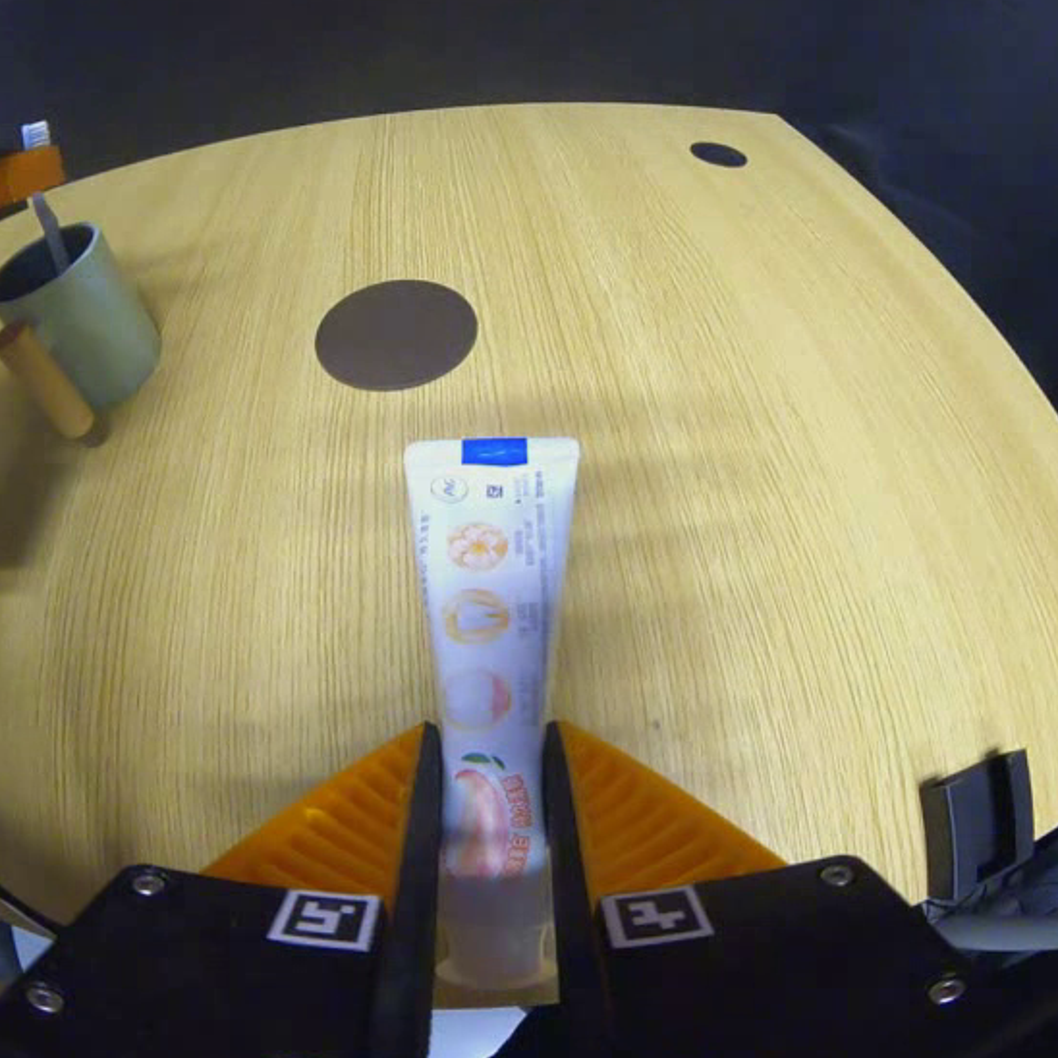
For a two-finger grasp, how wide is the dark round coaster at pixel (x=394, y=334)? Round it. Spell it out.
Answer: Nine centimetres.
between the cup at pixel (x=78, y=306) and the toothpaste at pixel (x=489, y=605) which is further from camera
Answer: The cup.
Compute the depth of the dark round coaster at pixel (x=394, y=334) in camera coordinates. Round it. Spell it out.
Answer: Thirty-four centimetres.
